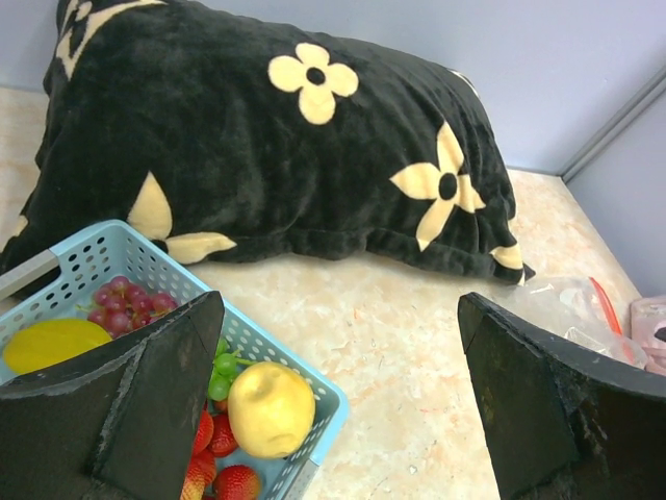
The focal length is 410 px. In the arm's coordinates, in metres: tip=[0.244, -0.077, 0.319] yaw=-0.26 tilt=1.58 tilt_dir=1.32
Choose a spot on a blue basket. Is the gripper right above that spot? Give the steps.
Blue basket: at (105, 250)
Spot straight below the gripper: (238, 468)
Offset right in the image ≈ -0.165 m
Offset up in the image ≈ 0.176 m
Image right, in the arm's axes = (cos(yaw), sin(yaw)) = (cos(-0.26), sin(-0.26)) = (0.966, -0.257)
Image up, in the arm's axes = (-sin(yaw), cos(yaw)) = (0.257, 0.966)
Move = offset right × image right + offset up × image up = -0.165 × (0.966, -0.257) + 0.176 × (0.257, 0.966) = (-0.114, 0.212) m
Goal = tip + move = (0.244, -0.077) + (-0.114, 0.212) = (0.130, 0.135) m
Length of the move = √((-0.114)² + 0.212²) = 0.241 m
Lined up (within 0.02 m)? 0.241 ≥ 0.02, so no
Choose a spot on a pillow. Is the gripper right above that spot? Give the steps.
Pillow: at (246, 140)
Spot straight below the gripper: (238, 468)
Offset right in the image ≈ -0.057 m
Offset up in the image ≈ 0.268 m
Image right, in the arm's axes = (cos(yaw), sin(yaw)) = (cos(-0.26), sin(-0.26)) = (0.966, -0.257)
Image up, in the arm's axes = (-sin(yaw), cos(yaw)) = (0.257, 0.966)
Move = offset right × image right + offset up × image up = -0.057 × (0.966, -0.257) + 0.268 × (0.257, 0.966) = (0.014, 0.274) m
Goal = tip + move = (0.244, -0.077) + (0.014, 0.274) = (0.258, 0.197) m
Length of the move = √(0.014² + 0.274²) = 0.274 m
Lined up (within 0.02 m)? 0.274 ≥ 0.02, so no
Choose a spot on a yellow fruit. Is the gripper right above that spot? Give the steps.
Yellow fruit: at (272, 400)
Spot straight below the gripper: (238, 468)
Offset right in the image ≈ 0.011 m
Offset up in the image ≈ 0.037 m
Image right, in the arm's axes = (cos(yaw), sin(yaw)) = (cos(-0.26), sin(-0.26)) = (0.966, -0.257)
Image up, in the arm's axes = (-sin(yaw), cos(yaw)) = (0.257, 0.966)
Move = offset right × image right + offset up × image up = 0.011 × (0.966, -0.257) + 0.037 × (0.257, 0.966) = (0.020, 0.033) m
Goal = tip + move = (0.244, -0.077) + (0.020, 0.033) = (0.264, -0.044) m
Length of the move = √(0.020² + 0.033²) = 0.039 m
Lined up (within 0.02 m)? 0.039 ≥ 0.02, so no
